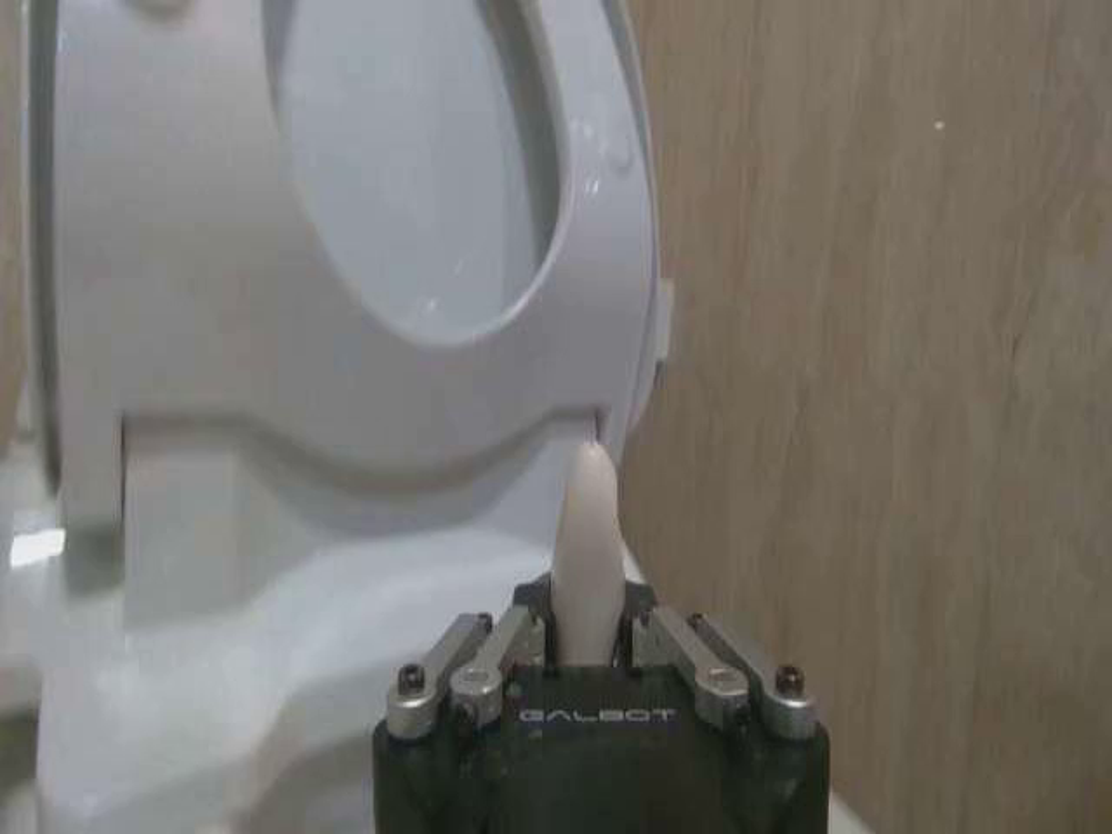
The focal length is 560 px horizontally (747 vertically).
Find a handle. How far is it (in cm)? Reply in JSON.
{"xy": [586, 523], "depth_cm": 17.1}
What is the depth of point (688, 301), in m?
0.801
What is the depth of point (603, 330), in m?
0.422
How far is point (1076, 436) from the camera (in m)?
0.479
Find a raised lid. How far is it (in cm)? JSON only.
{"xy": [400, 157], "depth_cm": 40.5}
